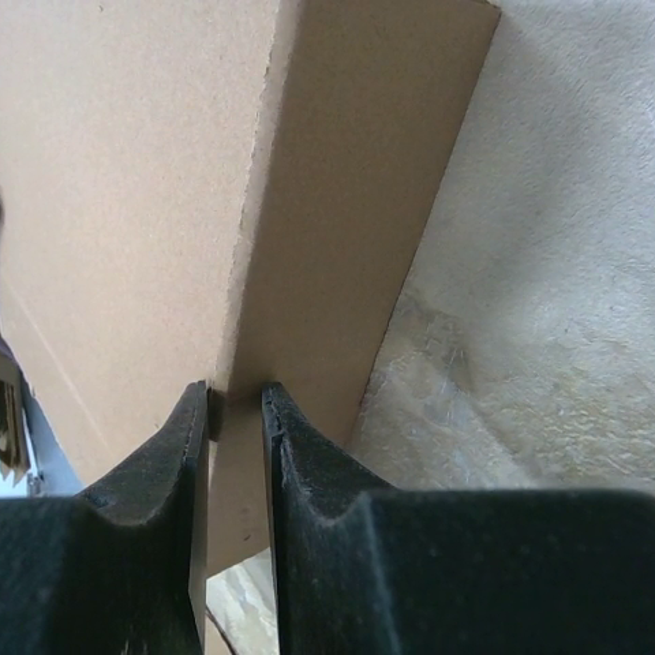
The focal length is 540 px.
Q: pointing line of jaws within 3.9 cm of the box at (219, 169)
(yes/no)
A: No
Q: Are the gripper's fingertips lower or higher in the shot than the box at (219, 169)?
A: Lower
